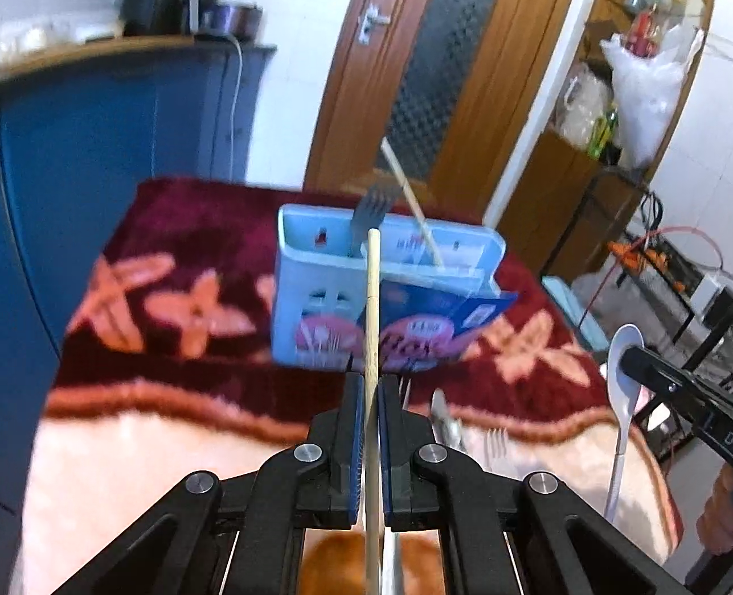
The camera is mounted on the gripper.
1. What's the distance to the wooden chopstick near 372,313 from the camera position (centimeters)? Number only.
13.6
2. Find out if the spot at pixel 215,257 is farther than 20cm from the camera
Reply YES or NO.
YES.
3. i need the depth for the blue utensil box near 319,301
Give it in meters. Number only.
0.235
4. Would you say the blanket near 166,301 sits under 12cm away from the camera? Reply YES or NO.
NO.
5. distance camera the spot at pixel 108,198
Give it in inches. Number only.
24.4
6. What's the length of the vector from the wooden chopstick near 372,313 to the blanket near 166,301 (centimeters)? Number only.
23.6
